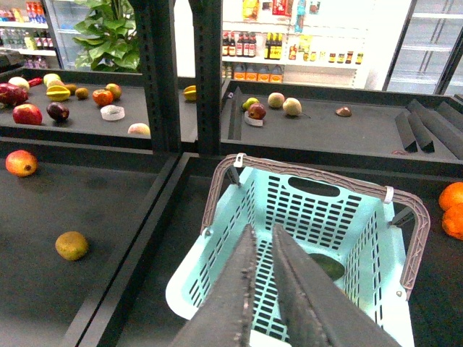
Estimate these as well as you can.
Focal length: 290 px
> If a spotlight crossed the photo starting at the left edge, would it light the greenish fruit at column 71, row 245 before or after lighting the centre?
before
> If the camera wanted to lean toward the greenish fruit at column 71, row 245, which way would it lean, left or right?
left
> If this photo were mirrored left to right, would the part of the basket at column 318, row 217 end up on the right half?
no
